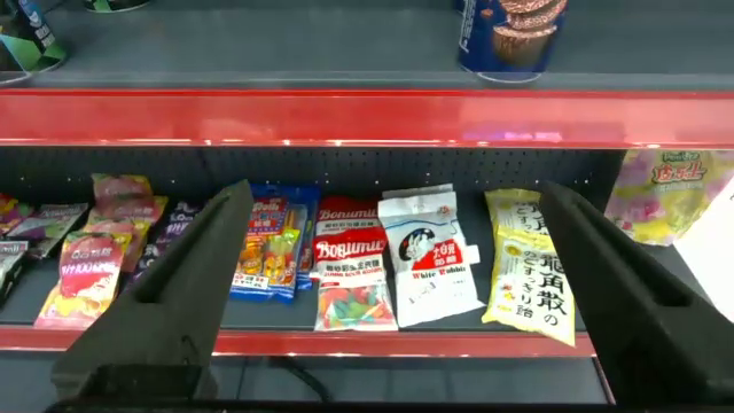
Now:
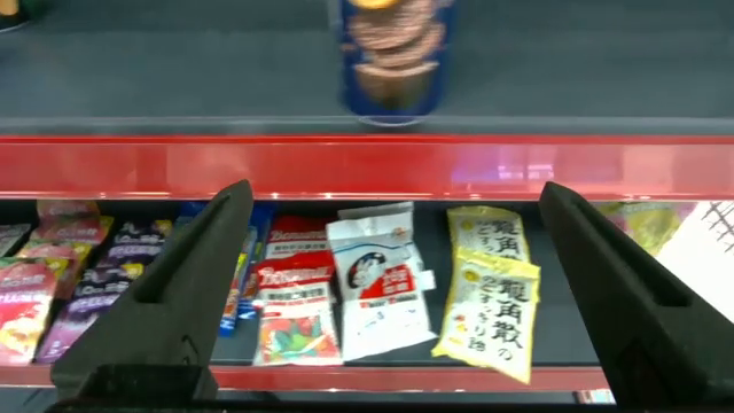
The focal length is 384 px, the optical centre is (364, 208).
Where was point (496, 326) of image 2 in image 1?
[540, 295]
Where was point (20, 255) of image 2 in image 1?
[84, 230]
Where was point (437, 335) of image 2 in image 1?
[485, 304]
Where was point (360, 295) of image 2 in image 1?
[412, 267]
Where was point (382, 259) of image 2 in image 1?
[431, 235]
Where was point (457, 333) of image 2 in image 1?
[504, 301]
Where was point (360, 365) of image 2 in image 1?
[415, 331]
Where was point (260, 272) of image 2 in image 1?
[317, 246]
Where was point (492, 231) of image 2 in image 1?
[530, 211]
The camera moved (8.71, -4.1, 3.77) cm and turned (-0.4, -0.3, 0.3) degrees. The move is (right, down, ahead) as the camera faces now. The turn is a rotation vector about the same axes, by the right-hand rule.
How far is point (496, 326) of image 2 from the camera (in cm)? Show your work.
In image 1: (540, 295)
Lens distortion: small
With the camera's turn undone = (540, 295) rotated by (0.4, 0.3, -0.3) degrees = (543, 291)
Parallax in x = 543 - 496 = 47 px
Pixels from centre = 543 - 364 = 179 px
Depth = (focal length * move right - pixels from centre * move ahead) / parallax = (384 * 8.71 - 179 * 3.77) / 47 = (3344.64 - 674.83) / 47 = 2669.81 / 47 = 56.8 cm
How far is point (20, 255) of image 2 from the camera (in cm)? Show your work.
In image 1: (84, 230)
Lens distortion: small
With the camera's turn undone = (84, 230) rotated by (0.4, 0.3, -0.3) degrees = (87, 229)
Parallax in x = 87 - 20 = 67 px
Pixels from centre = 87 - 364 = -277 px
Depth = (focal length * move right - pixels from centre * move ahead) / parallax = (384 * 8.71 - (-277) * 3.77) / 67 = (3344.64 - (-1044.29)) / 67 = 4388.93 / 67 = 65.5 cm
